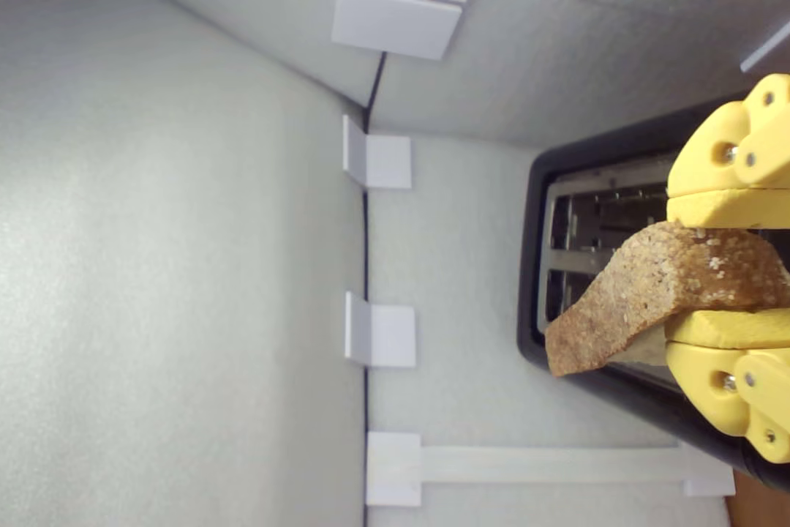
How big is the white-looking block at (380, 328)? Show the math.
Physical size ≈ 7.2 cm
Edge pixels: (380, 305), (380, 366)
Size in pixels = 366 - 305 = 61 px
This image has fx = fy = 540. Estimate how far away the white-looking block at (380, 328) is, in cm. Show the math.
Depth = focal length · physical size / size in pixels = 540 · 7.2 / 61 = 63.7 cm
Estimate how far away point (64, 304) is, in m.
0.40
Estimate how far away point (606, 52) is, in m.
0.59
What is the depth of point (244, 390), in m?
0.48
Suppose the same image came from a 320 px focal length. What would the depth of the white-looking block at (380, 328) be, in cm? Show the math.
Depth = focal length · physical size / size in pixels = 320 · 7.2 / 61 = 37.8 cm
